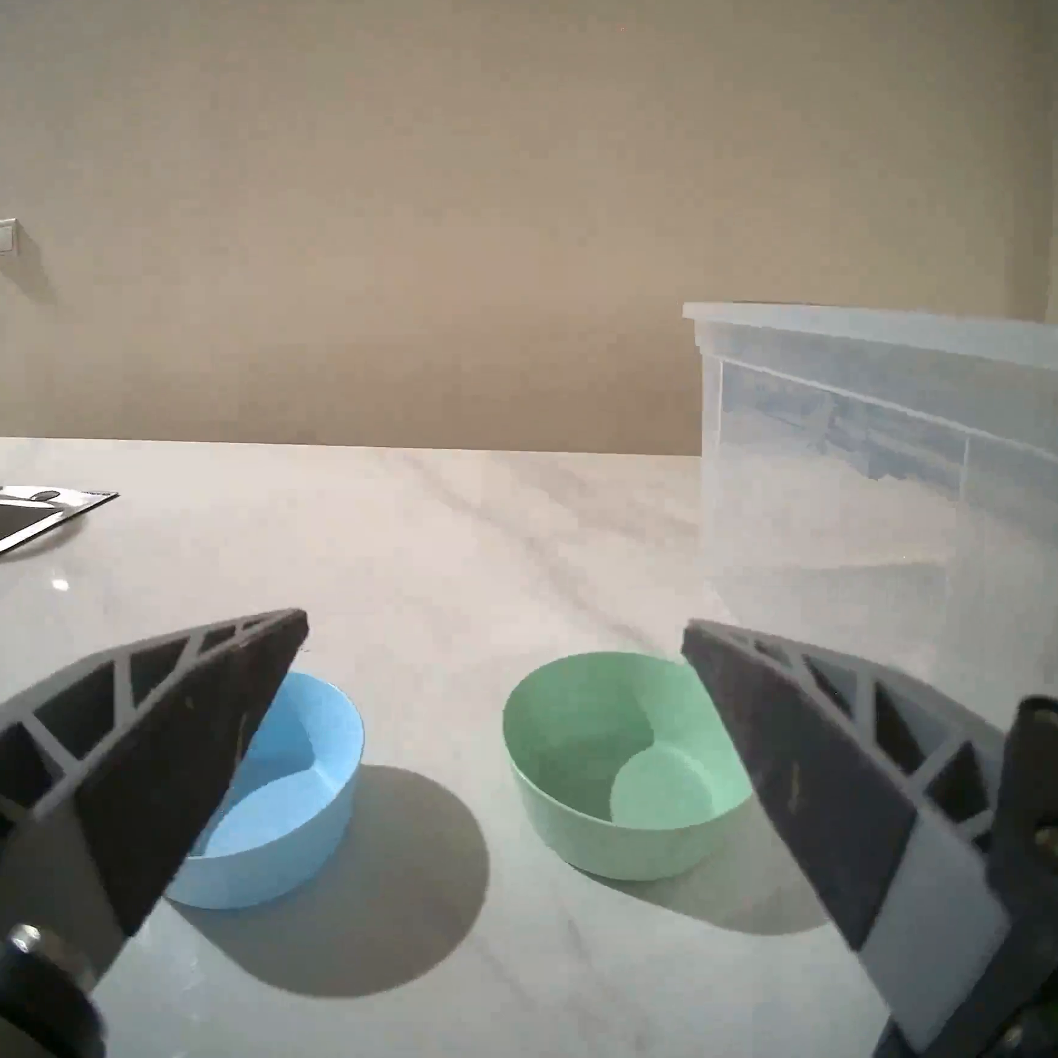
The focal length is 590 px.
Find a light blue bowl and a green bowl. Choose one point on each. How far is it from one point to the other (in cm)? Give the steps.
Light blue bowl: pixel (298, 745), depth ~ 28.8 cm
Green bowl: pixel (631, 779), depth ~ 28.0 cm
Gap in the image plane ~ 16.9 cm
Depth gap = 28.8 - 28.0 = 0.8 cm
Straight-line distance = sqrt(gap in the image plane**2 + depth gap**2) = sqrt(16.9**2 + 0.8**2) = 16.9 cm
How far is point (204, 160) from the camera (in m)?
1.062
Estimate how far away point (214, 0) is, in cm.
97.8
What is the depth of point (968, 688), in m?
0.193
